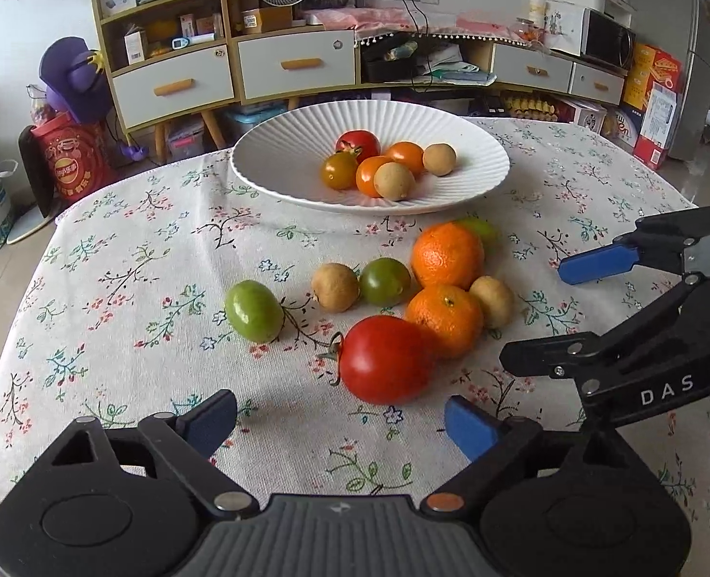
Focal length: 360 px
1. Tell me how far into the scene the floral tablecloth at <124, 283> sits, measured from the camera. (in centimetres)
21.0 centimetres
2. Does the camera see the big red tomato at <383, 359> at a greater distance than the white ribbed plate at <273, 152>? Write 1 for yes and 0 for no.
0
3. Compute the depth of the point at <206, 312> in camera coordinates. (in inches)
7.5 inches
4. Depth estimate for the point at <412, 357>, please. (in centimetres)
13.7 centimetres
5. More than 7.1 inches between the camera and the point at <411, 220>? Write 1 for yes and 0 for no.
1
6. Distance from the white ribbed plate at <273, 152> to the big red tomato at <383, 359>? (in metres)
0.205 metres
